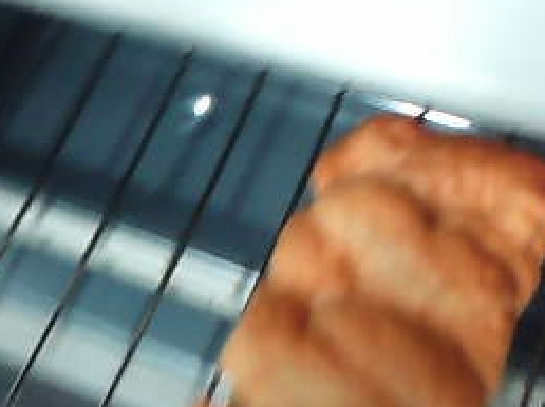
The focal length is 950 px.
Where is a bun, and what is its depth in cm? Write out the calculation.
Pixel: (374, 361)
Edges: (242, 315), (488, 404)
Size in pixels = sqrt((488 - 242)^2 + (404 - 315)^2) = 262 px
True size ≈ 5.1 cm
Distance from the camera = focal length * true size / size in pixels = 950 * 5.1 / 262 = 18.5 cm
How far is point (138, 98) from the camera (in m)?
0.330
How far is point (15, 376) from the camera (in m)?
0.321
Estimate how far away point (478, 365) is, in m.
0.185
